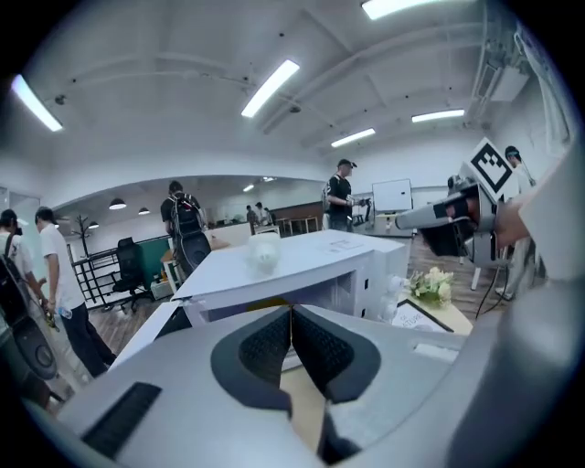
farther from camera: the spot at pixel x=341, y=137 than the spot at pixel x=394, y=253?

Yes.

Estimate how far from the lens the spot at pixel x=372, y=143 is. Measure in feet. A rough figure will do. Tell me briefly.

Somewhere near 13 feet.

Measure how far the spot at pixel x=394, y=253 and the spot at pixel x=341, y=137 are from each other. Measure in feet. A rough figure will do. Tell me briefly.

17 feet

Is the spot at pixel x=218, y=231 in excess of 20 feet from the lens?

No.

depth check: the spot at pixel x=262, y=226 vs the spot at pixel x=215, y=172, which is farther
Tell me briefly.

The spot at pixel x=262, y=226 is farther.

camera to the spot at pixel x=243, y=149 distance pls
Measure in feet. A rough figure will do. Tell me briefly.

10 feet.

